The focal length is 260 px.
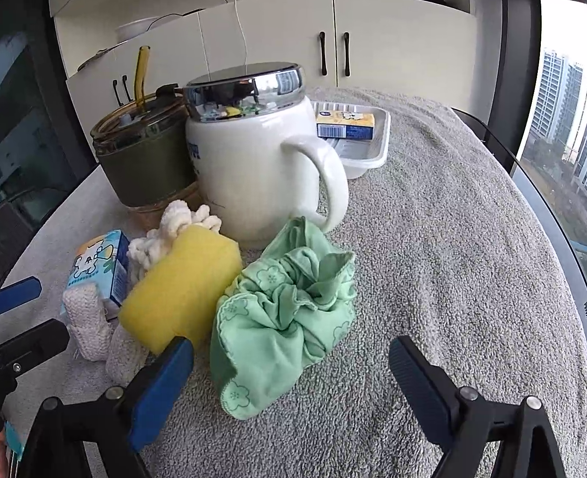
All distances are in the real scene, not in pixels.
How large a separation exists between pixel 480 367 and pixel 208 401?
159 millimetres

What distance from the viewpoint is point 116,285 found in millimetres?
156

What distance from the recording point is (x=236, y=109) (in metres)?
0.125

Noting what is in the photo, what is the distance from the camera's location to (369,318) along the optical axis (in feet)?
0.479

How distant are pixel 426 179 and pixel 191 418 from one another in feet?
0.952

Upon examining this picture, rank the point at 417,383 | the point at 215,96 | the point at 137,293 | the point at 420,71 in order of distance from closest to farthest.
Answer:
the point at 417,383 → the point at 137,293 → the point at 215,96 → the point at 420,71

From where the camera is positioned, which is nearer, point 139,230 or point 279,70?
point 279,70

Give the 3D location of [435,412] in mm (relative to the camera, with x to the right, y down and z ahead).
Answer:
(46, 53, 61)

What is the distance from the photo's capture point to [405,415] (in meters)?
0.101

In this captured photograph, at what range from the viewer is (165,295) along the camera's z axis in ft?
0.324

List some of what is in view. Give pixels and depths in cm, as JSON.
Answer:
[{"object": "green cloth", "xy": [286, 312], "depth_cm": 11.4}, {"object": "yellow sponge", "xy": [181, 288], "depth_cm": 10.2}, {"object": "small yellow-and-blue pack", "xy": [346, 126], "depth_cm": 30.0}, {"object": "white mug", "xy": [256, 166], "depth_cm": 14.3}]

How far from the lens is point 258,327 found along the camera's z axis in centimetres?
11.3

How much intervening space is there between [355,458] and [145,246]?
15.8 centimetres

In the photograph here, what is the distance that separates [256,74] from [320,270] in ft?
0.351

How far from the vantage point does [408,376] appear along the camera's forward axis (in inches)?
3.33

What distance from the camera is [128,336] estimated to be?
121mm

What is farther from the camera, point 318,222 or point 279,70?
point 318,222

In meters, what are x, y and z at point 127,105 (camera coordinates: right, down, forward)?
(-0.148, -0.125, 0.180)
